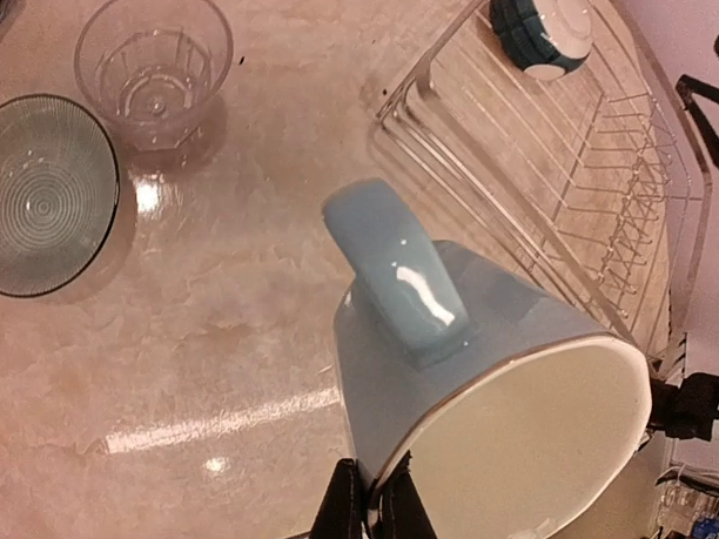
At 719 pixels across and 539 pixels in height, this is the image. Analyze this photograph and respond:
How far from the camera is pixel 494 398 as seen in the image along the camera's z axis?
13.1cm

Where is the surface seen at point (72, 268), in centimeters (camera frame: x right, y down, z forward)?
(-15.7, -0.1, 19.0)

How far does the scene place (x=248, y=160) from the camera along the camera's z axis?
0.279 metres

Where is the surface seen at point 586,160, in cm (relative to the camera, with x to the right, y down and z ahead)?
(27.4, -13.2, 43.8)

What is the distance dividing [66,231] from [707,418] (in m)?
0.662

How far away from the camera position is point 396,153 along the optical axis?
32.8 centimetres

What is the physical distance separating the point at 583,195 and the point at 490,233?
0.163 m

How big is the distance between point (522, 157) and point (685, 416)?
392 mm

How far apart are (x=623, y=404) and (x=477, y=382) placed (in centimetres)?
6.2

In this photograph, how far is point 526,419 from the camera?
0.407 feet

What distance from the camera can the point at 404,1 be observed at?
0.329 meters

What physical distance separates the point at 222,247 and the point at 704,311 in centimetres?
77.3

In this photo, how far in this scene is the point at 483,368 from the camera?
0.074m

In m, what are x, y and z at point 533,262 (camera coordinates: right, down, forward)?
(0.177, -0.007, 0.397)

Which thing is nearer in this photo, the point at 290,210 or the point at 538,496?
the point at 538,496

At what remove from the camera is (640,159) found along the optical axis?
1.655ft

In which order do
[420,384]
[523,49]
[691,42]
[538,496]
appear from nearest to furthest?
1. [420,384]
2. [538,496]
3. [523,49]
4. [691,42]

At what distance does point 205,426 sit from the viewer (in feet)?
0.882

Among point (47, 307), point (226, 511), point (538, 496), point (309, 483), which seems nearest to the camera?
point (538, 496)

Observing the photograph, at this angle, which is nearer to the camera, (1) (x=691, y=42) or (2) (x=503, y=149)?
(2) (x=503, y=149)

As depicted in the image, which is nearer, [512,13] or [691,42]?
[512,13]

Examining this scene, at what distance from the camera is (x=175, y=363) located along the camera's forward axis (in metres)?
0.261

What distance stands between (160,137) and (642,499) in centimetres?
90.5
